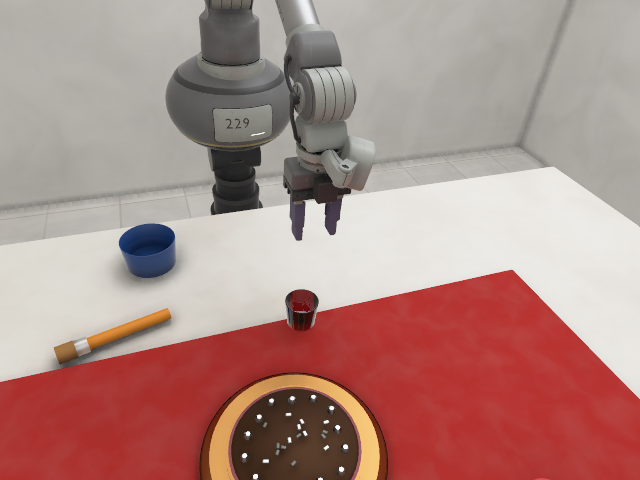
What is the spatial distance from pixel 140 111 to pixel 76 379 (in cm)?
176.5

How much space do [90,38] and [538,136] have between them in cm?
257.0

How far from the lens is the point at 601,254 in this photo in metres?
1.028

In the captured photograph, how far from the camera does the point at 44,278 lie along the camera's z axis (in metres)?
0.859

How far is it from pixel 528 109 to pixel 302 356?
2.820 meters

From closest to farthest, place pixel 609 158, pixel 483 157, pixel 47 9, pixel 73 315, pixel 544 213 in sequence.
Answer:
pixel 73 315, pixel 544 213, pixel 47 9, pixel 609 158, pixel 483 157

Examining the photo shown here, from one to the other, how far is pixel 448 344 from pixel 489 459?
7.73 inches

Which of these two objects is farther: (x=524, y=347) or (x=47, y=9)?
(x=47, y=9)

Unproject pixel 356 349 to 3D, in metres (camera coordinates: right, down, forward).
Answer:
(0.060, 0.179, 0.770)

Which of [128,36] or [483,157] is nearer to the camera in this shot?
[128,36]

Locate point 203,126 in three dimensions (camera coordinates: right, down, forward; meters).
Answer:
(-0.283, -0.275, 1.140)

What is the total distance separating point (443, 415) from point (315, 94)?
0.486 metres

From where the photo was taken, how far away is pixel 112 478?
586 mm

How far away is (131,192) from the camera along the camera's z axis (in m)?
2.420

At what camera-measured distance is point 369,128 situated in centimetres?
267.8

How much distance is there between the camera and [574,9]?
2.605m

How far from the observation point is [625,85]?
7.876 feet

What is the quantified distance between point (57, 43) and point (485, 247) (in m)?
1.872

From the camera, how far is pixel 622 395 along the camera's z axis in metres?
0.734

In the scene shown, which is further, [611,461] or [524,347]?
[524,347]

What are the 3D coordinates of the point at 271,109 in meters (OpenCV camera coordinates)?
(-0.120, -0.323, 1.162)

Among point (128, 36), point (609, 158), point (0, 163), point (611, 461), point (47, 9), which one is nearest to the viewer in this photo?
point (611, 461)

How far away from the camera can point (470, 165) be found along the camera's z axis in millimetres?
2916
